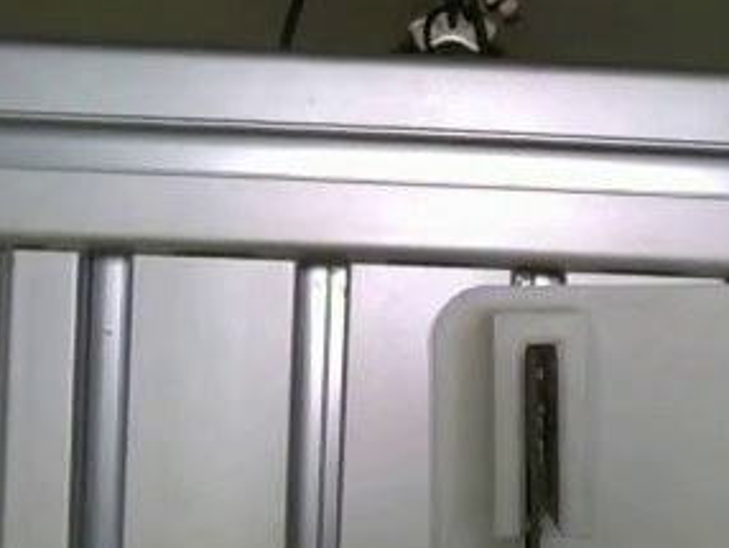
Which is closer to the camera if you compare the ram at (541, 472) and the aluminium rail at (416, 138)?
[1] the ram [2] the aluminium rail
1

Please tell me the depth of the spot at pixel (118, 426) as seen from the camera.
[1] 190 millimeters [2] 396 millimeters
1

Tell me whether the spot at pixel (253, 516) is closer to the camera than the spot at pixel (595, 36).
[1] Yes [2] No
1

